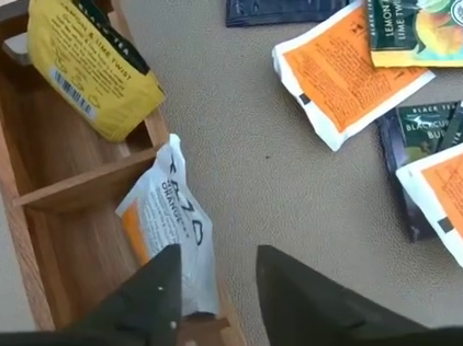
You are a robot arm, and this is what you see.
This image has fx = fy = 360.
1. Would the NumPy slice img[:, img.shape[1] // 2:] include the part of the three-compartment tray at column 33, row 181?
No
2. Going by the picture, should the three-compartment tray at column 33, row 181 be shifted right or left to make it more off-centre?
Left
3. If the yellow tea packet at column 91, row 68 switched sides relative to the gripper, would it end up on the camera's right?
Yes
